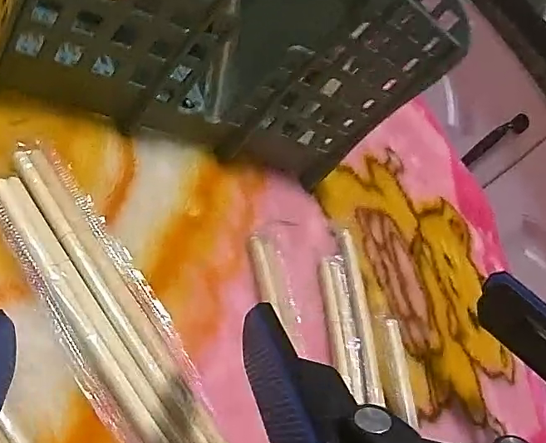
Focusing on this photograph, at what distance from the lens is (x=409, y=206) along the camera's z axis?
1.156 ft

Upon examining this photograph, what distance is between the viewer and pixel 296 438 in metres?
0.08

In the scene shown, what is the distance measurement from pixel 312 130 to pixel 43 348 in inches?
6.22

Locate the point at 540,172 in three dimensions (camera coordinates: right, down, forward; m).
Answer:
(0.309, -0.049, 0.523)

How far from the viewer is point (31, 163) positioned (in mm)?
148

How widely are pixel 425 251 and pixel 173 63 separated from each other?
22.7 centimetres

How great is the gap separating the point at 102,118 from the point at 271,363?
126mm

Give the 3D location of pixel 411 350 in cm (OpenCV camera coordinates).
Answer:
(7.6, 6.6, 25.9)

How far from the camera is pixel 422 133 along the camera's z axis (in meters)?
0.45

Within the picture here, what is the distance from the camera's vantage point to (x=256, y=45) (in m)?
0.19

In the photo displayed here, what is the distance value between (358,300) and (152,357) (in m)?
0.12

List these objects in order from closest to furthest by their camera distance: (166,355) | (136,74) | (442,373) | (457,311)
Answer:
1. (166,355)
2. (136,74)
3. (442,373)
4. (457,311)

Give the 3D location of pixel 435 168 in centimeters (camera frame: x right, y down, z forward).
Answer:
(14.5, -4.3, 43.4)

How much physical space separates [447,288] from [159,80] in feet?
0.80

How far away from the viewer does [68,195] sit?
0.15m

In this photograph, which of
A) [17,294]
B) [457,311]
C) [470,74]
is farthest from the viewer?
[470,74]

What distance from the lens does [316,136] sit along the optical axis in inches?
9.46

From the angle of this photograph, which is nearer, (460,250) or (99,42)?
(99,42)

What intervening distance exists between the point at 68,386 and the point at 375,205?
0.751ft

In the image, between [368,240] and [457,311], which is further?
[457,311]

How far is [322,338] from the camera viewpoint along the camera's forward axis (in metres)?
0.21

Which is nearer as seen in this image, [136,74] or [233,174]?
[136,74]

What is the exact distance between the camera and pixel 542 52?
50.7 cm
